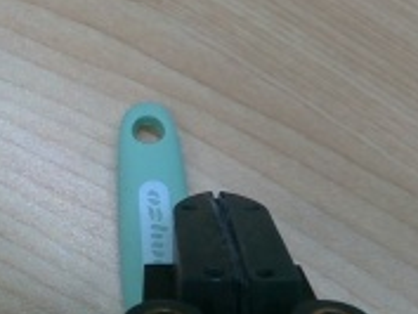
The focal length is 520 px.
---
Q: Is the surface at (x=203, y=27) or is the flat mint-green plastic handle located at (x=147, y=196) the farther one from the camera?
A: surface at (x=203, y=27)
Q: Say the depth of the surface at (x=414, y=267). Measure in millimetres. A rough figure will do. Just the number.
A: 130
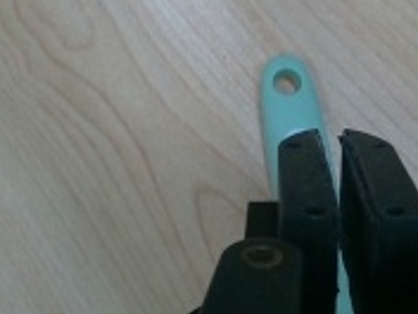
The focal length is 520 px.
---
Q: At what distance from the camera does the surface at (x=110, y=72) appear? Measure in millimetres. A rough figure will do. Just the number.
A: 155
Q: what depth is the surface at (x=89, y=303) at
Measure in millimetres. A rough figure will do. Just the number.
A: 145
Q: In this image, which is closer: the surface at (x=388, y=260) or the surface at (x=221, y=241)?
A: surface at (x=388, y=260)
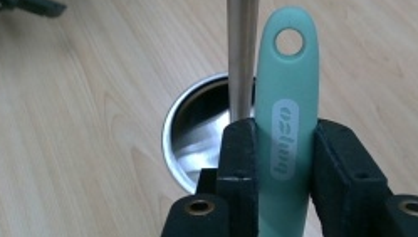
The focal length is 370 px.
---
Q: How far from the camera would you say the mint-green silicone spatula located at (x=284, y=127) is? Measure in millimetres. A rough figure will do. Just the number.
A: 96
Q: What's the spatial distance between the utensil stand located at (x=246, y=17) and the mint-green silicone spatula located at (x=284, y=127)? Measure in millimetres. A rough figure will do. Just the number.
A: 131
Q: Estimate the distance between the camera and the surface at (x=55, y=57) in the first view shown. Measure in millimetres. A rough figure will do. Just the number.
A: 138
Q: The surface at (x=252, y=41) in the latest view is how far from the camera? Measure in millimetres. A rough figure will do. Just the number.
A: 230
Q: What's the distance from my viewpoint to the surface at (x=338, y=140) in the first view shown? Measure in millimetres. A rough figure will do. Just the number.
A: 141
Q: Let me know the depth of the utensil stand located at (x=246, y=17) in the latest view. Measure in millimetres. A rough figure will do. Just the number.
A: 211
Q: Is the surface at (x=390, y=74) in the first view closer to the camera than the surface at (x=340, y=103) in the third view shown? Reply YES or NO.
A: YES
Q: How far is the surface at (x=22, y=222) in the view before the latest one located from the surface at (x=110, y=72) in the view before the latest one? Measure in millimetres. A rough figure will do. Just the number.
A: 48
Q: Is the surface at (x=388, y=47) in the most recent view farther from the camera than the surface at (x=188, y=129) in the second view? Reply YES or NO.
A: YES
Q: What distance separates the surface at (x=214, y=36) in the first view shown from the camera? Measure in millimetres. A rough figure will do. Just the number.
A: 148
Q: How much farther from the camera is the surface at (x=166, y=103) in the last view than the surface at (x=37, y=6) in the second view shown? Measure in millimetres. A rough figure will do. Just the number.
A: 217
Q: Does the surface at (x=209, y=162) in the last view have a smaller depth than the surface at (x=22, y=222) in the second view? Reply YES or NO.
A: NO
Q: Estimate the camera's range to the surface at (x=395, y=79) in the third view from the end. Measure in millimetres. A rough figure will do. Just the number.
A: 150
